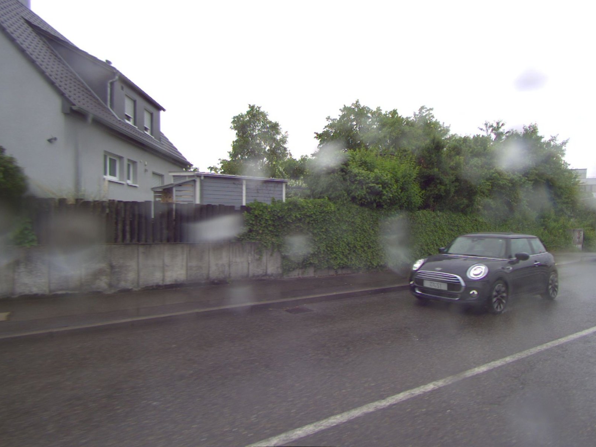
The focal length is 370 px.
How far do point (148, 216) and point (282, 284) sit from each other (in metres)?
3.59

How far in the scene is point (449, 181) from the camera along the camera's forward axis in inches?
518

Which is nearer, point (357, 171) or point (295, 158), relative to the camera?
point (357, 171)

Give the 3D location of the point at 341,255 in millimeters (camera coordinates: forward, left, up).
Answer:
(10182, -1218, -863)

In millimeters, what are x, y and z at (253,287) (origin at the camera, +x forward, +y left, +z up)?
(8792, 1067, -1468)

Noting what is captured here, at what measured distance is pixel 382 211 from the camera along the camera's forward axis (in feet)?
37.4

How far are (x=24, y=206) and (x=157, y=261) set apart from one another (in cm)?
245

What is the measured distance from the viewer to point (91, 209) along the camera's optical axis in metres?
7.01

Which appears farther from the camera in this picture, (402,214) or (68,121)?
(402,214)

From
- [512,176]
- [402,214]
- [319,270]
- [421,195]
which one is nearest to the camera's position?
[319,270]

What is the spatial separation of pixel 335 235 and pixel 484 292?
13.5ft

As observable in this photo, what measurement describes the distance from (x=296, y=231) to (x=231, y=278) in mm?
2005

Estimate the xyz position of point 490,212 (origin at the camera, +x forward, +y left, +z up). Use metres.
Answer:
(15.95, -8.34, 0.45)

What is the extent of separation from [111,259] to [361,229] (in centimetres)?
655

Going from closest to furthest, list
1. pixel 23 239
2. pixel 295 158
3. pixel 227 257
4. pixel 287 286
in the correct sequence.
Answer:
pixel 23 239 < pixel 227 257 < pixel 287 286 < pixel 295 158

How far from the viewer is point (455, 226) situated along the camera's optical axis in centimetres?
1387

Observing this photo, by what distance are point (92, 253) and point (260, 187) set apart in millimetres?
4010

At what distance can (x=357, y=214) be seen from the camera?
34.7ft

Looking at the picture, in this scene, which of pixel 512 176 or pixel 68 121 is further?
pixel 512 176

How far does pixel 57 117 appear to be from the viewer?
9180mm

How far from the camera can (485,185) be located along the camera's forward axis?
50.7 feet

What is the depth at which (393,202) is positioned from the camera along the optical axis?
38.4 ft

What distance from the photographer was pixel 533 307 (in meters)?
6.99
